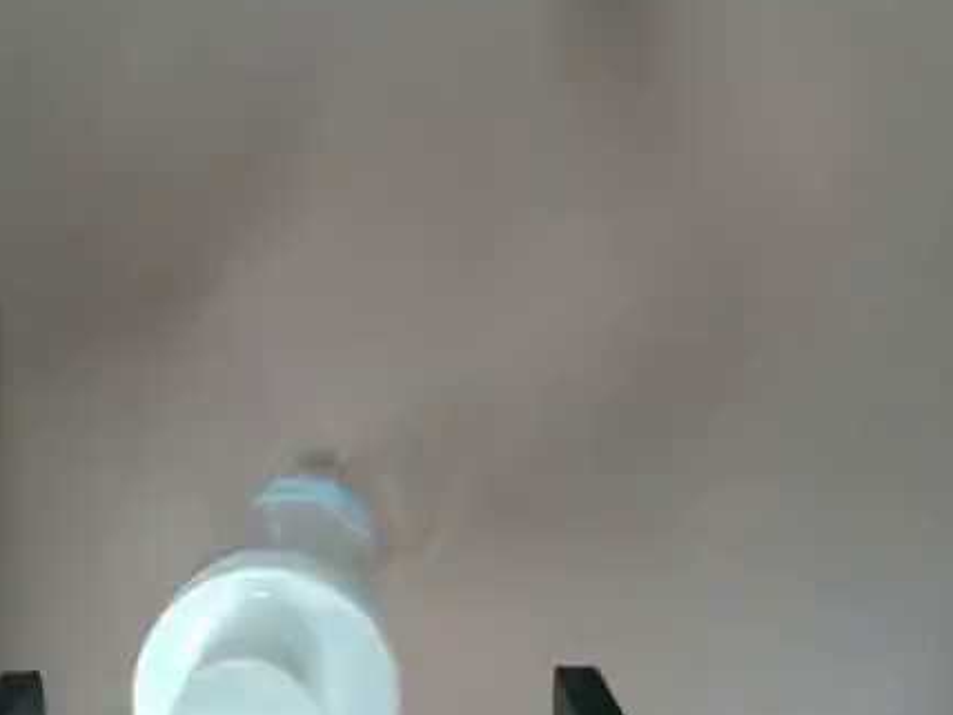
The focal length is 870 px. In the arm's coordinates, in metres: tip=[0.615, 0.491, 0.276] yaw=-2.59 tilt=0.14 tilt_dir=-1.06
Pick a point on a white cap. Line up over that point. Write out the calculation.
White cap: at (266, 673)
Spot straight below the gripper: (321, 587)
Error right in the image ≈ -0.013 m
Error up in the image ≈ -0.015 m
Image right, in the arm's axes = (cos(yaw), sin(yaw)) = (cos(-2.59), sin(-2.59)) = (-0.852, -0.524)
Image up, in the arm's axes = (-sin(yaw), cos(yaw)) = (0.524, -0.852)
Move = error right · image right + error up · image up = -0.013 · (-0.852, -0.524) + (-0.015) · (0.524, -0.852) = (0.003, 0.020) m
Goal = tip + move = (0.615, 0.491) + (0.003, 0.020) = (0.618, 0.511) m
Length of the move = √(0.003² + 0.020²) = 0.02022 m
Lined up before the move (within 0.02 m)? 0.02022 ≥ 0.02, so no
